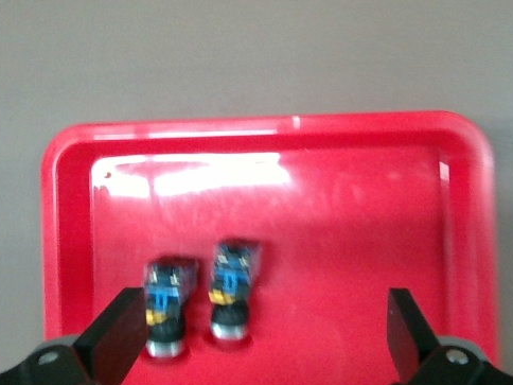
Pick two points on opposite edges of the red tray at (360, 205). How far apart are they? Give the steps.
Actual span ≈ 33.0 cm
Edges: (45, 268), (494, 255)
Span in pixels = sqrt((494 - 45)^2 + (268 - 255)^2) = 449 px
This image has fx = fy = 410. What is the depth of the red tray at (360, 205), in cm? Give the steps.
Distance = focal length * actual span / span in pixels = 410 * 33.0 / 449 = 30.1 cm
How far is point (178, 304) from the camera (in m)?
0.298
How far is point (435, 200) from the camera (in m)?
0.316
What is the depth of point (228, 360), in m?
0.328
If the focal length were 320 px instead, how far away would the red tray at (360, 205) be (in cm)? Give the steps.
Distance = focal length * actual span / span in pixels = 320 * 33.0 / 449 = 23.5 cm
